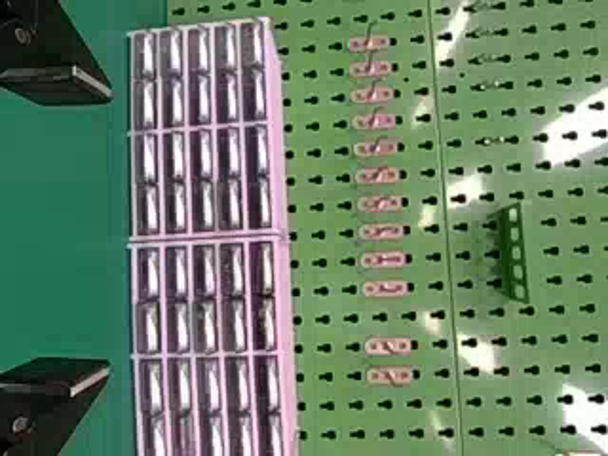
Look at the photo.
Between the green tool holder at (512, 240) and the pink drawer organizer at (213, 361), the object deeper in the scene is the green tool holder.
